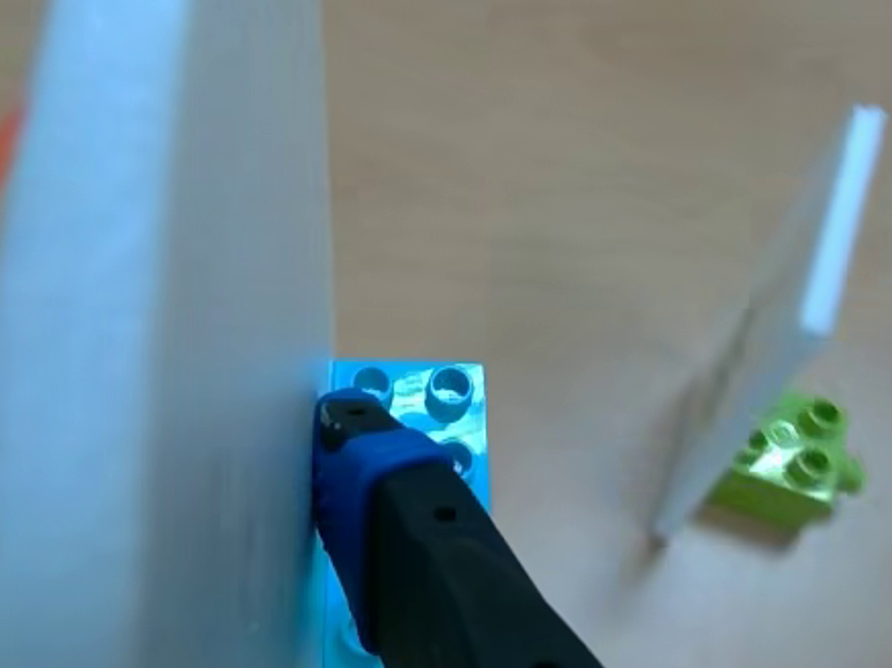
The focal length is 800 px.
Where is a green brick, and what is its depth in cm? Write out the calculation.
Position in the image: (786, 479)
Edges: (764, 522), (842, 410)
Size in pixels = √((842 - 764)² + (522 - 410)²) = 136 px
Real size ≈ 3.7 cm
Distance from the camera = focal length · real size / size in pixels = 800 · 3.7 / 136 = 21.8 cm
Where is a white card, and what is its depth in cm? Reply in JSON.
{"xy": [790, 309], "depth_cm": 15.0}
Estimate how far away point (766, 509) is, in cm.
21.9
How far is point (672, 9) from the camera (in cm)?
35.6
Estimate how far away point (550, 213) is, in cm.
29.4
